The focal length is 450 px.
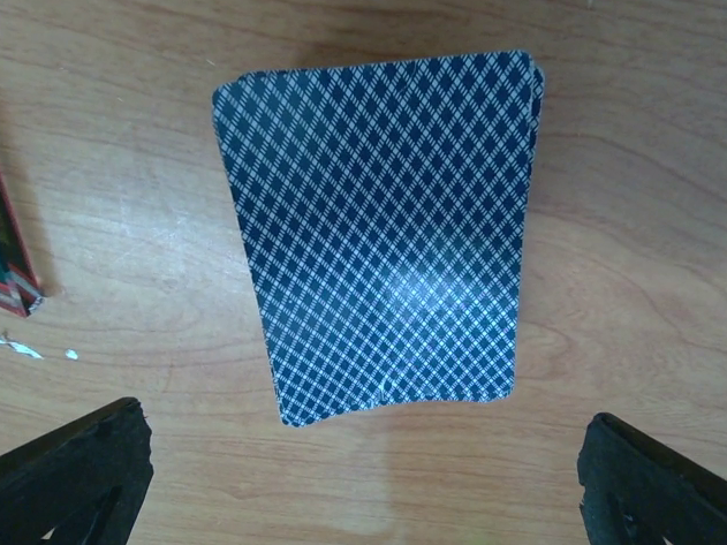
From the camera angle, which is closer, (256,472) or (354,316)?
(354,316)

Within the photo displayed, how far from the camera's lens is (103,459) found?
7.9 centimetres

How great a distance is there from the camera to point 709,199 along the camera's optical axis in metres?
0.121

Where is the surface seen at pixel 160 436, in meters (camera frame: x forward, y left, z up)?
(0.166, 0.075, -0.061)

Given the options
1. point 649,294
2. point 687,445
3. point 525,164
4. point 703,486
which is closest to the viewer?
point 703,486

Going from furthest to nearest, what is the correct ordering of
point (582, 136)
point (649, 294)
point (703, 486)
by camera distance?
point (649, 294) → point (582, 136) → point (703, 486)

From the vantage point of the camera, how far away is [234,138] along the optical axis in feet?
0.280

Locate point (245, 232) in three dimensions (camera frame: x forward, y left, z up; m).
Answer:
(0.094, 0.024, 0.008)

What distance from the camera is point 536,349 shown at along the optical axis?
145 mm

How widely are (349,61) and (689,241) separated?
106 mm

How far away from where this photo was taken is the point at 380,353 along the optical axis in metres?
0.115

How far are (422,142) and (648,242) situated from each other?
0.080 m

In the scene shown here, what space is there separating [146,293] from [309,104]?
0.085 meters

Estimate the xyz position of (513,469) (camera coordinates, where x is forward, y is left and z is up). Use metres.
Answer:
(0.170, -0.057, -0.075)

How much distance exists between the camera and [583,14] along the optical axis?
0.335 feet

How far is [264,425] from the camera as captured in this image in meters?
0.162

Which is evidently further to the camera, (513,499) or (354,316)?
(513,499)

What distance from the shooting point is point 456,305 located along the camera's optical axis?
0.109 m

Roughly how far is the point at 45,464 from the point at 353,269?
0.064 metres

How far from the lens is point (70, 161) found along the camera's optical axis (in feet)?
0.392

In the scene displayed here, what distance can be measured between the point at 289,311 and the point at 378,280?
22mm

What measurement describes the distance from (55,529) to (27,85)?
4.01 inches

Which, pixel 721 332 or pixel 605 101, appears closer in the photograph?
pixel 605 101
